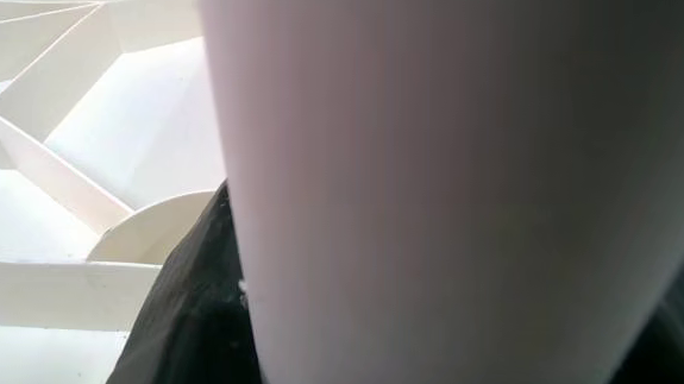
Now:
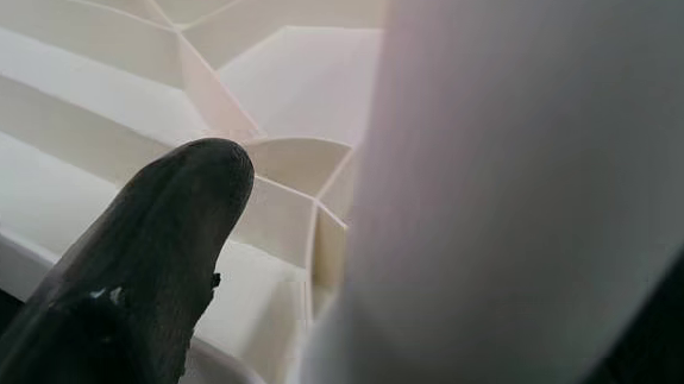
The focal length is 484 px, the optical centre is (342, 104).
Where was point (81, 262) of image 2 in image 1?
out of view
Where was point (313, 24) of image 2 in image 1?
[152, 46]
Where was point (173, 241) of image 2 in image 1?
out of view
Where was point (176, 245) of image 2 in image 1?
out of view
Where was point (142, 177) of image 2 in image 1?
on the gripper
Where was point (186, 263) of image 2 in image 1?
out of view
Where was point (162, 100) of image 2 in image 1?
out of view
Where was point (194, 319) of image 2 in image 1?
out of view
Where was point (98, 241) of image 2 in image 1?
on the gripper
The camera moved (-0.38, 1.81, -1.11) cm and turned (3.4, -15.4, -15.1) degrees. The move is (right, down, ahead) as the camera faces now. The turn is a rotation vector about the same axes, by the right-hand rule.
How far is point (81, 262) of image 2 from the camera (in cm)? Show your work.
Same point in image 1: out of view, so can't triangulate
Depth by eye: about 5.9 cm
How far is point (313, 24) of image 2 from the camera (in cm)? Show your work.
Same point in image 1: (152, 46)
Lens distortion: small
With the camera's turn undone = (152, 46) rotated by (-3.4, 15.4, 15.1) degrees = (306, 50)
Parallax in y = 50 - 24 = 26 px
Pixels from centre = 50 - 104 = -54 px
Depth = (focal length * move down - pixels from centre * move ahead) / parallax = (484 * 1.81 - (-54) * (-1.11)) / 26 = (876.04 - 59.94) / 26 = 816.1 / 26 = 31.4 cm
